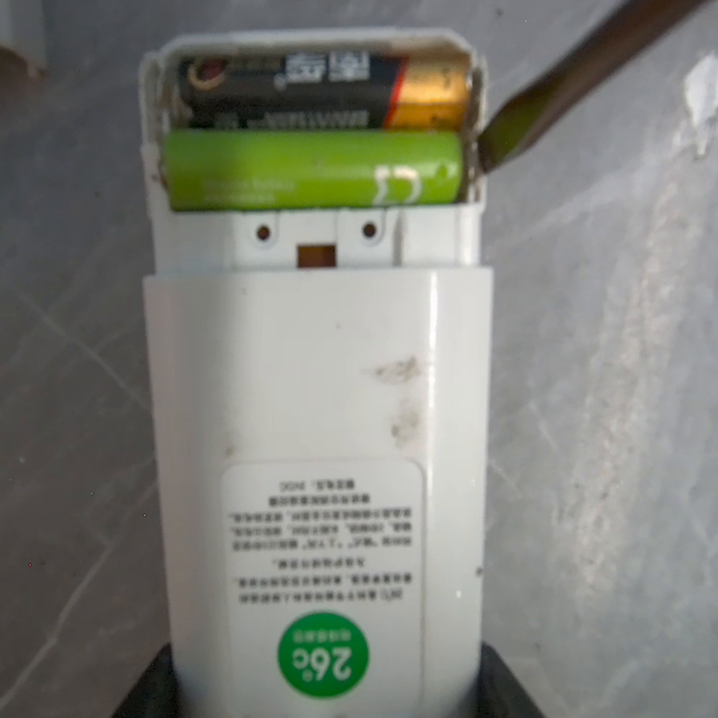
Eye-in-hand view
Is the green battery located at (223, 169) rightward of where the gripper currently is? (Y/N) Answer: N
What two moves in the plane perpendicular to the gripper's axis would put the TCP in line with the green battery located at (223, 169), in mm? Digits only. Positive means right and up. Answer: (-14, 83)
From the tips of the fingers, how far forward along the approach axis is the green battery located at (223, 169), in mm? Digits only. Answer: 15
